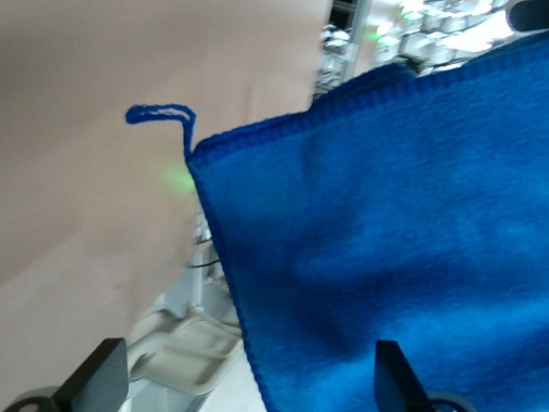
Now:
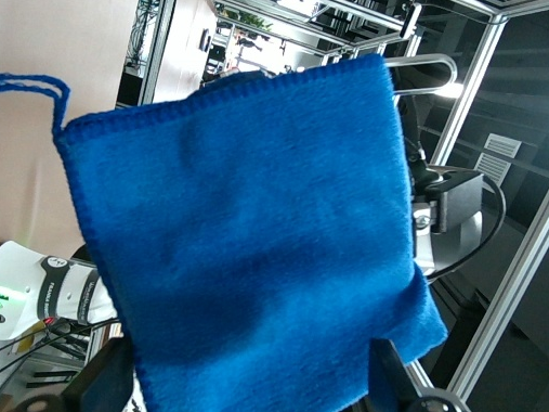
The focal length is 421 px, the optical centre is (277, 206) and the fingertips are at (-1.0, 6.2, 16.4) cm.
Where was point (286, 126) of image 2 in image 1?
[420, 139]
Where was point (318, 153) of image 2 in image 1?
[461, 168]
